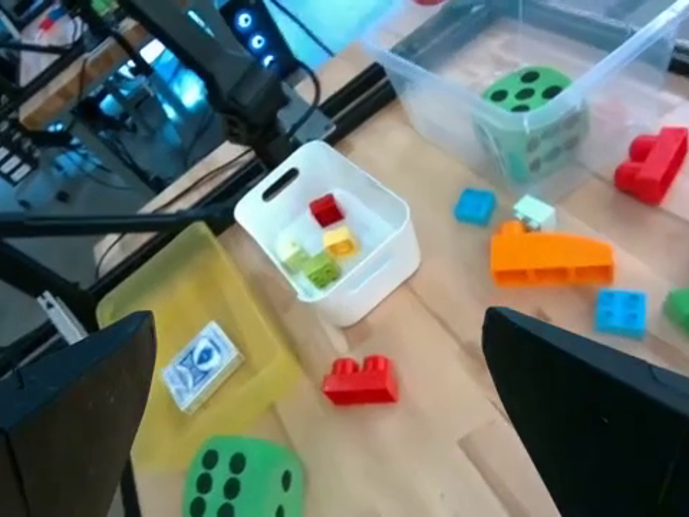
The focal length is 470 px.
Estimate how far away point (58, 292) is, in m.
0.631
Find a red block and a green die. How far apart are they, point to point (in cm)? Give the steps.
Red block: pixel (645, 174), depth ≈ 40.2 cm
Green die: pixel (243, 481), depth ≈ 37.9 cm
Gap in the image plane ≈ 43.0 cm
Depth gap = 40.2 - 37.9 = 2.3 cm
Total distance = √(gap in the image plane² + depth gap²) = √(43.0² + 2.3²) = 43.1 cm
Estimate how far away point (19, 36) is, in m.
1.802
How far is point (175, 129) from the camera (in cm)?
255.6
